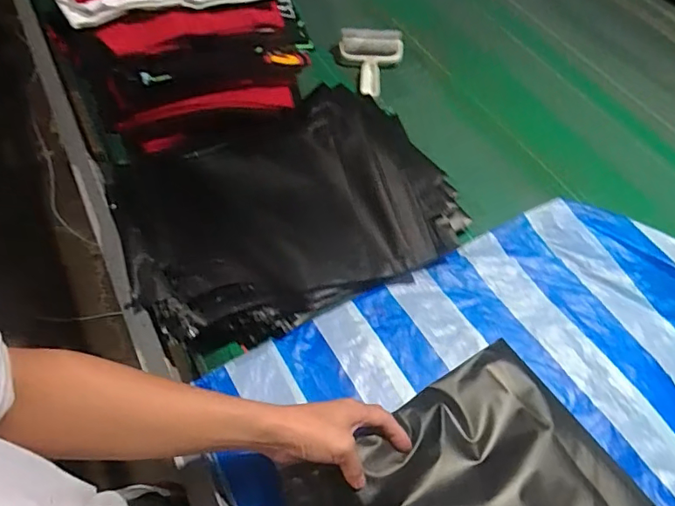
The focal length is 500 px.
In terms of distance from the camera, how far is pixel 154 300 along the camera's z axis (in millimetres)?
612

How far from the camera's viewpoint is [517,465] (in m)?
0.530

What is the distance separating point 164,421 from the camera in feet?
1.443

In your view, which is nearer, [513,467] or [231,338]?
[513,467]

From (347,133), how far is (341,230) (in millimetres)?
165

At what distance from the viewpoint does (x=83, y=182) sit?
81.0 centimetres

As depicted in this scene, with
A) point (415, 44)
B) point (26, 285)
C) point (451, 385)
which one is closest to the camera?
point (451, 385)

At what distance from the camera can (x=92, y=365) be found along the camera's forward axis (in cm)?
43.0

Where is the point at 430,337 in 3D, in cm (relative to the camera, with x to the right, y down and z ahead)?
(12.4, 11.1, 65.0)

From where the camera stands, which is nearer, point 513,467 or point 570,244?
point 513,467

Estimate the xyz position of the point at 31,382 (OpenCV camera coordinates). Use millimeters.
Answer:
(-238, 102, 402)

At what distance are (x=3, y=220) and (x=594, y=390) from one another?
77.78 inches

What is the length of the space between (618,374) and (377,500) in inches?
13.24

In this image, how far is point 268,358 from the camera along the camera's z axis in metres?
0.628

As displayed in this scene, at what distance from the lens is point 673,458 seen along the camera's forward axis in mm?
545

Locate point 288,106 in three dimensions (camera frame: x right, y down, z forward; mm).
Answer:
(-78, -238, 830)

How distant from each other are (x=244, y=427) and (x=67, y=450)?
0.469ft

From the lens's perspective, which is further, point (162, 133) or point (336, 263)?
point (162, 133)

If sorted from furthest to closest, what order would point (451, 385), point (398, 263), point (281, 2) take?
1. point (281, 2)
2. point (398, 263)
3. point (451, 385)

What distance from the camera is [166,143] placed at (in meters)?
0.805

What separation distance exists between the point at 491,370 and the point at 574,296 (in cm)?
17.0

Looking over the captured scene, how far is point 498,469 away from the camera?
1.738 ft

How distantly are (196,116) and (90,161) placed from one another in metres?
0.183
